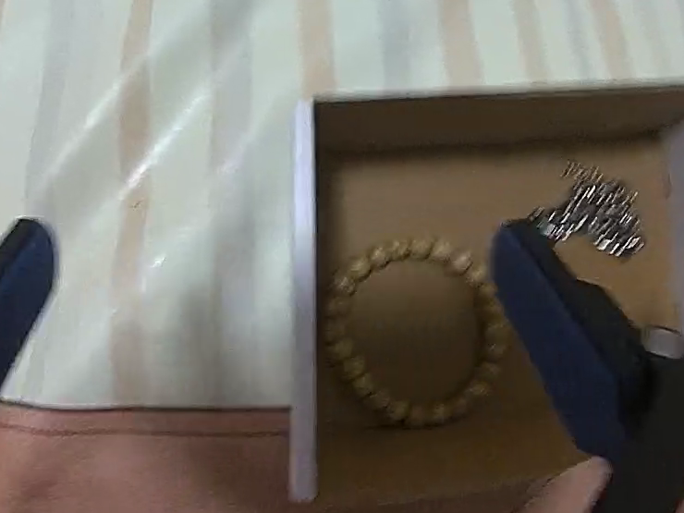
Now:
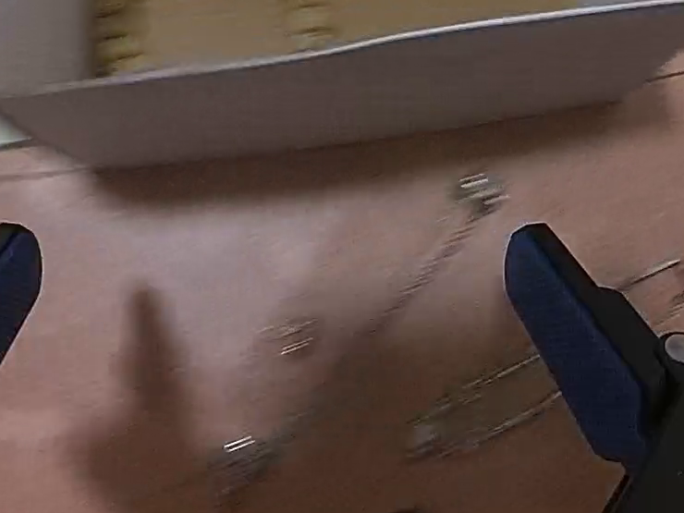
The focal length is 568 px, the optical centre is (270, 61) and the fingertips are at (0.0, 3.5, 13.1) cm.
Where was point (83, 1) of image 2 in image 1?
[316, 313]
